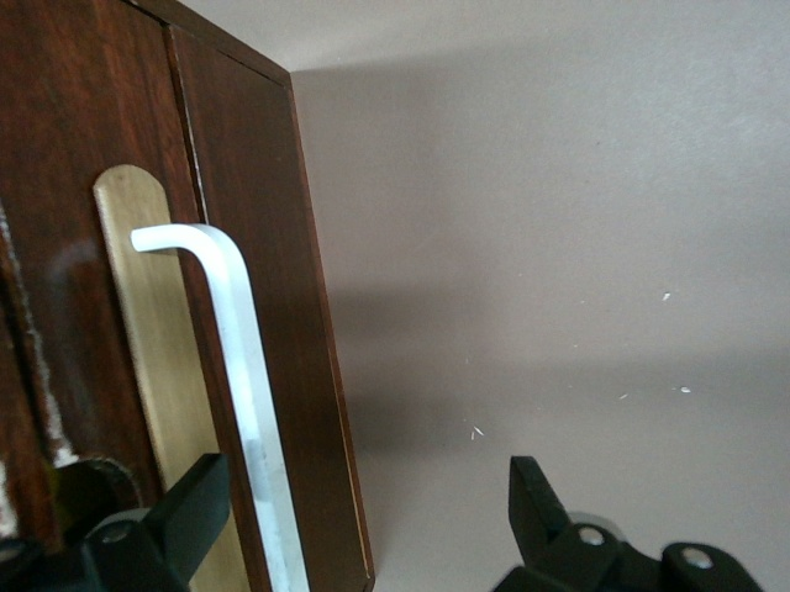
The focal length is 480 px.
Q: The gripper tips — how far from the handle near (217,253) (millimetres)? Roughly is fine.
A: 91 millimeters
